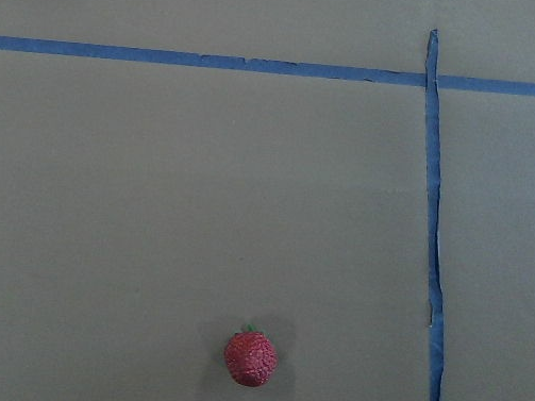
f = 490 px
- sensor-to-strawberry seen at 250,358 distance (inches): 11
